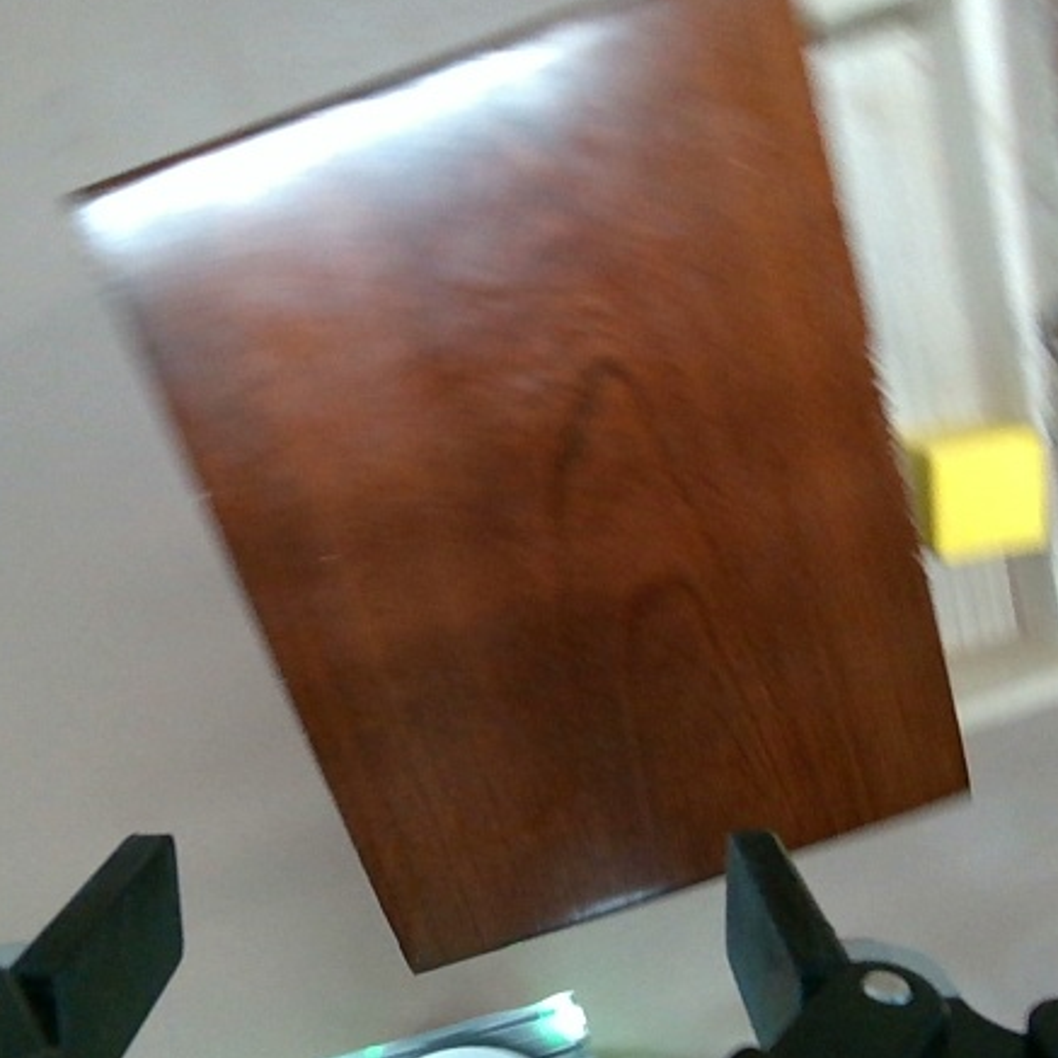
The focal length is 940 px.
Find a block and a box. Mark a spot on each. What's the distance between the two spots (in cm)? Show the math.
Block: pixel (984, 490), depth ≈ 41.4 cm
Box: pixel (550, 480), depth ≈ 35.3 cm
Difference across the image ≈ 19.7 cm
Depth difference = 41.4 - 35.3 = 6.1 cm
Distance = sqrt(difference across the image^2 + depth difference^2) = sqrt(19.7^2 + 6.1^2) = 20.6 cm
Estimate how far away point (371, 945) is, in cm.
65.3
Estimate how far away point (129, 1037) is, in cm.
13.4
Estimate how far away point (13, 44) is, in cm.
49.3
